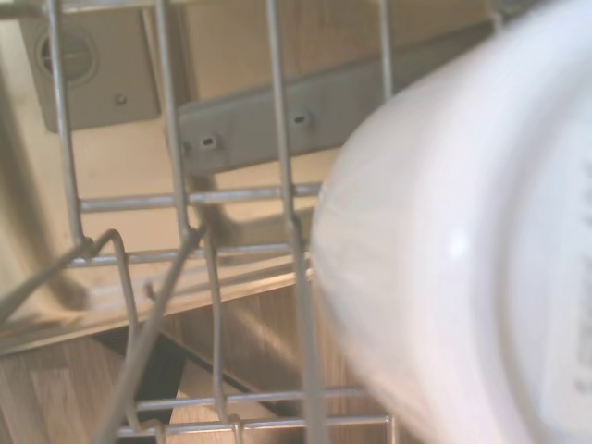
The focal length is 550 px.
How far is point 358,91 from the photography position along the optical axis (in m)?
0.201

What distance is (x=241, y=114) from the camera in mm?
207

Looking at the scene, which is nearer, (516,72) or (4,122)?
(516,72)

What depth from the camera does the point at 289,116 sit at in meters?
0.205

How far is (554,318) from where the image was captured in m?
0.075

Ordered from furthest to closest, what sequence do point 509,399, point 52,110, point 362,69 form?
point 52,110, point 362,69, point 509,399

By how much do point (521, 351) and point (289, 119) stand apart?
0.147 m

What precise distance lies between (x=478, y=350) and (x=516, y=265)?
0.040 ft

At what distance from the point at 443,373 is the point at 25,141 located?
396 millimetres

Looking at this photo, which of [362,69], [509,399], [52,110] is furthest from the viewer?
[52,110]

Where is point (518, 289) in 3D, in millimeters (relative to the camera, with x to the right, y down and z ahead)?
(29, 9, 74)

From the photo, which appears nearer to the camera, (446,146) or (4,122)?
(446,146)

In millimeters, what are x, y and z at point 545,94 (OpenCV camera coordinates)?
(32, -18, 75)

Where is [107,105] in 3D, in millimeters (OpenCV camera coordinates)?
(-138, -84, 393)

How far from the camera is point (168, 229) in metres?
0.445

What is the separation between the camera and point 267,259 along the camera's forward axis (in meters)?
0.462

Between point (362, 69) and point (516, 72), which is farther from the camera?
point (362, 69)

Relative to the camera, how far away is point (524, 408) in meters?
0.074

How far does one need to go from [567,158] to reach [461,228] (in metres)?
0.017

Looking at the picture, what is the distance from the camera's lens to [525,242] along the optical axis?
2.94 inches

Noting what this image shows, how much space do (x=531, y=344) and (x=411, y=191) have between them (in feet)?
0.091

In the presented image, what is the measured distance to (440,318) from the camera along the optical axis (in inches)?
2.95
